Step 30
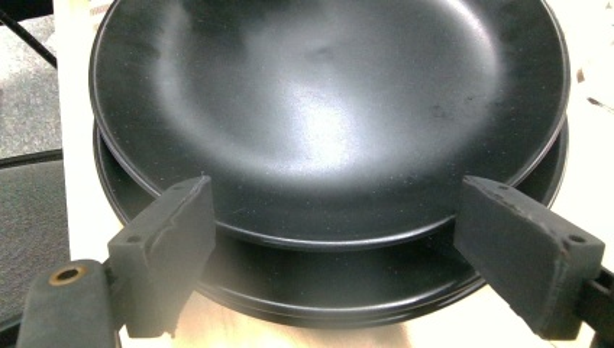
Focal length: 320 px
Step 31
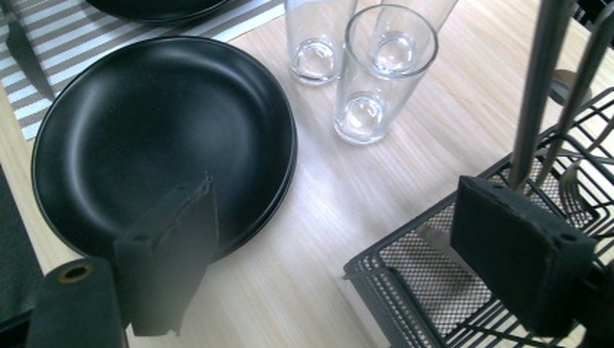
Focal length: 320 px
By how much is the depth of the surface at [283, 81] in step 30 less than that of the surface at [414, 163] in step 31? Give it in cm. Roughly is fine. 13 centimetres
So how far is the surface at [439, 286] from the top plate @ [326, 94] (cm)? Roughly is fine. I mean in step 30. About 10 centimetres
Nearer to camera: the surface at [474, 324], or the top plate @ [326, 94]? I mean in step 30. The surface at [474, 324]
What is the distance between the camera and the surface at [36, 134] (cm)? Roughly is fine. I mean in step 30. About 104 centimetres
